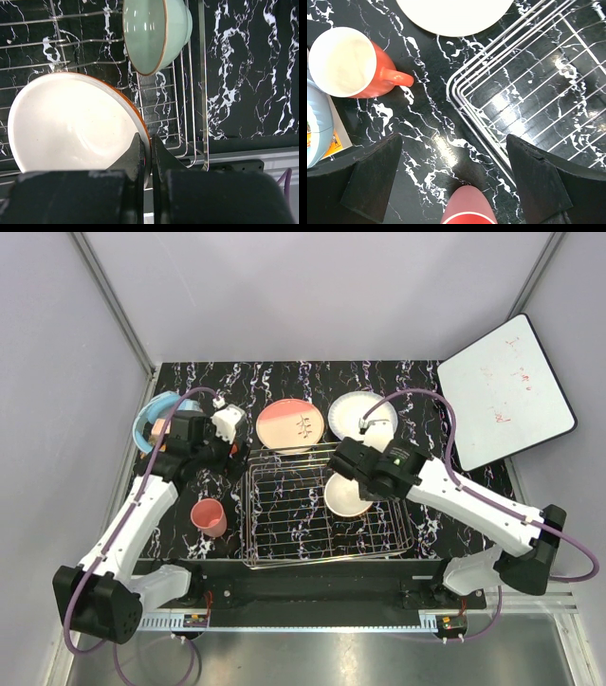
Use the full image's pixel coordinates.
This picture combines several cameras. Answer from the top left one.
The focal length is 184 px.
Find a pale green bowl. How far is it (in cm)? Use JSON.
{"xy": [156, 33], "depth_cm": 21.9}
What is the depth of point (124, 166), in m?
0.083
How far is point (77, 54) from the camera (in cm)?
30.5
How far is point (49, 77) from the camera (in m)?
0.126
